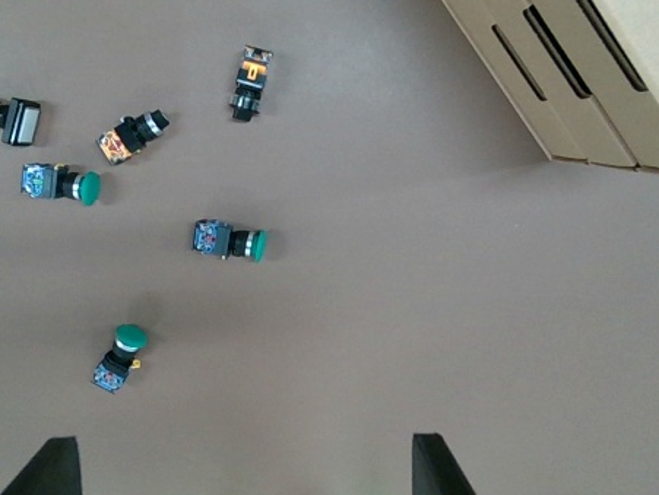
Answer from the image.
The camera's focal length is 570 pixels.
As the crow flies, the surface at (x=466, y=126) to the surface at (x=569, y=362) is 31.4 centimetres.
In camera coordinates, the surface at (x=507, y=259) has a depth of 67.6 centimetres.
The camera depth at the surface at (x=488, y=281) is 68.1 centimetres.
The distance between the camera and the surface at (x=466, y=126) comes out to 64.0 centimetres.
Relative to the camera, the surface at (x=108, y=130) sits at a depth of 61.7 centimetres.
